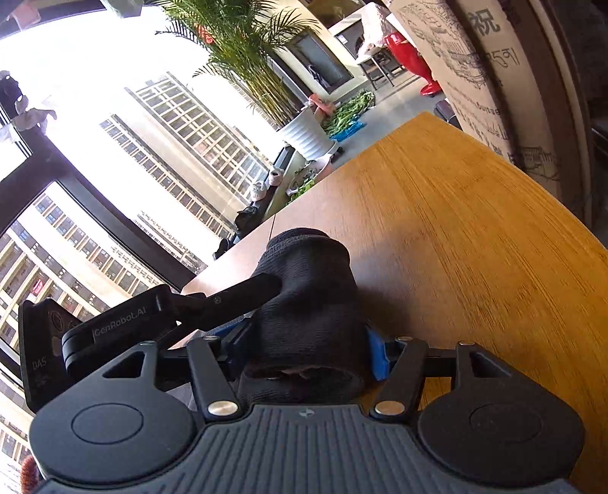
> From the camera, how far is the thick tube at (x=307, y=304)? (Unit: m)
The thick tube at (x=307, y=304) sits 0.132 m from the camera.
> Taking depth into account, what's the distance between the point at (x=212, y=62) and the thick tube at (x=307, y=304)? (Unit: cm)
The distance of the point at (x=212, y=62) from the thick tube at (x=307, y=304) is about 209.8 cm.
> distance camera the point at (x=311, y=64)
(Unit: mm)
Measured from the camera, the point at (x=311, y=64) is 3062 mm away.
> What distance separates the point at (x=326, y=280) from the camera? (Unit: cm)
The range from the camera to the point at (x=326, y=280) is 13.9 cm.
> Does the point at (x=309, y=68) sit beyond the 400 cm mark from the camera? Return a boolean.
false
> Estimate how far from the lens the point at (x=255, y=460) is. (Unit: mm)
The estimated depth of the point at (x=255, y=460) from the camera is 41 mm.
